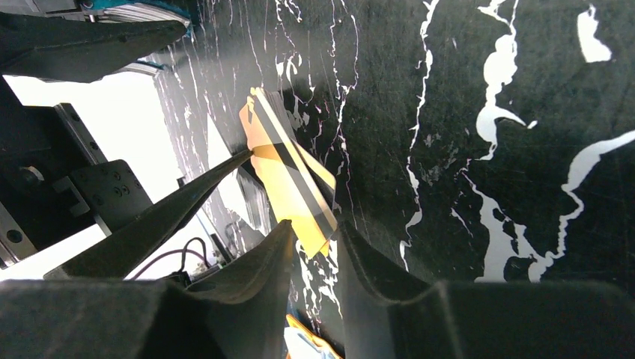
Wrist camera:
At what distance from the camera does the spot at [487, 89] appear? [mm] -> It's roughly 90 mm from the lens.
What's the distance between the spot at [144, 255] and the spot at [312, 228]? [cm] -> It's about 8.6 cm.
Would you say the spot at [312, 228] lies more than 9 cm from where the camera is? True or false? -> true
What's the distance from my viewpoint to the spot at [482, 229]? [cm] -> It's 10.6 cm away.
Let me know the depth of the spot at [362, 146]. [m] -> 0.146 m.
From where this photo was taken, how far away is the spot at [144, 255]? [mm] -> The camera is 158 mm from the spot at [144, 255].
